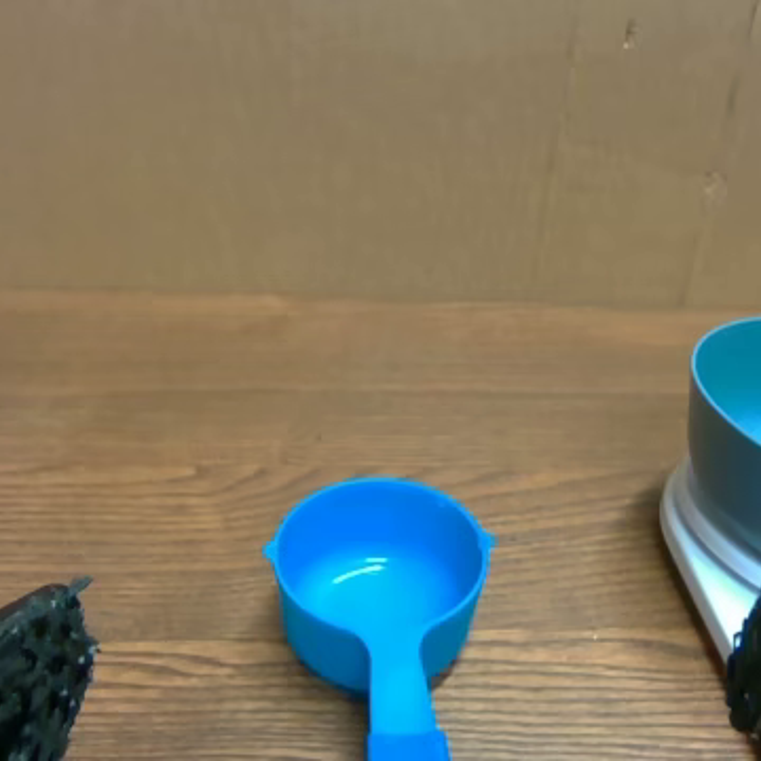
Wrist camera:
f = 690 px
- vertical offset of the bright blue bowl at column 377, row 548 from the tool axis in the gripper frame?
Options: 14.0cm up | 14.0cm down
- 14.0cm down
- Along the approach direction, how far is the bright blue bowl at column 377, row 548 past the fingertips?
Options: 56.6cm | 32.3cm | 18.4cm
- 18.4cm
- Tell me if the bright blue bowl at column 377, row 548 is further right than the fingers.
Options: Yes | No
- No
